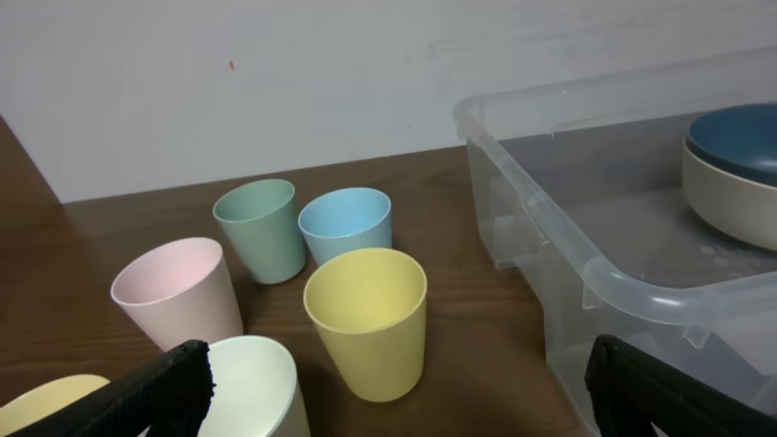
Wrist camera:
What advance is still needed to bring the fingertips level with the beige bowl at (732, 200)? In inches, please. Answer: 8.4in
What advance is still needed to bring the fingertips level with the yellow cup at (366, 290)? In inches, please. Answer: 6.4in
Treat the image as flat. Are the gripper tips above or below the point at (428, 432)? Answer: above
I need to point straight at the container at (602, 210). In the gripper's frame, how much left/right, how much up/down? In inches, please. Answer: right 8.6in, down 3.9in
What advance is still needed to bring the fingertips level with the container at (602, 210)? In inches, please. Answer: 11.8in
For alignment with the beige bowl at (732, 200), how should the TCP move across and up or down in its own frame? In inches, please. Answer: right 10.7in, down 2.0in
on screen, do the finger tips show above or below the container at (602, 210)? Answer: below
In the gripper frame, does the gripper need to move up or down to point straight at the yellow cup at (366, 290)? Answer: down
